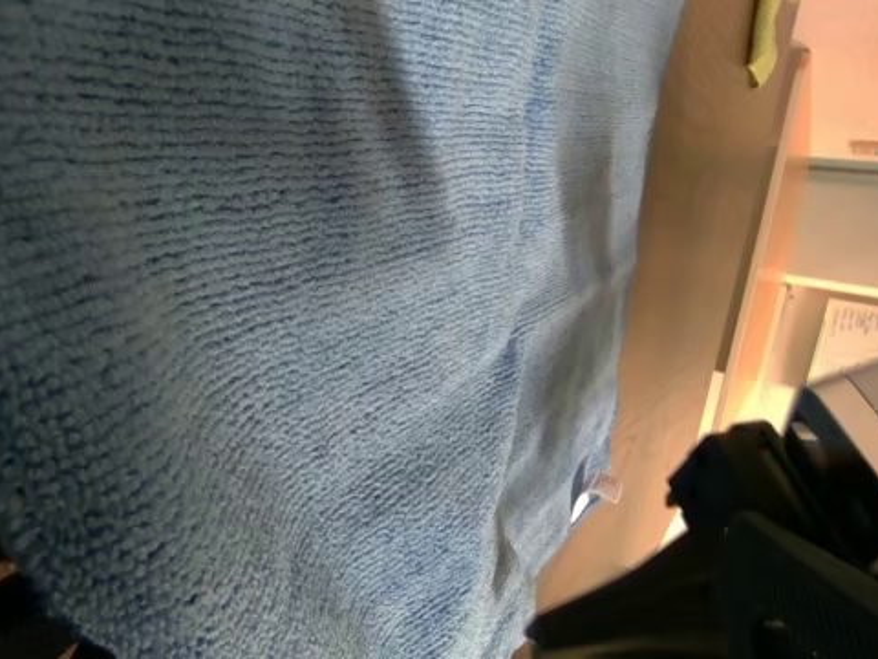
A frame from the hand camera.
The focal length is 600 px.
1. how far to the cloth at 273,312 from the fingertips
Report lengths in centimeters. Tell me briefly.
Close to 4.8 cm.
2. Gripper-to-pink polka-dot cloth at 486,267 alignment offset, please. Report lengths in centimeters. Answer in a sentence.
I don't see any pink polka-dot cloth in this image.
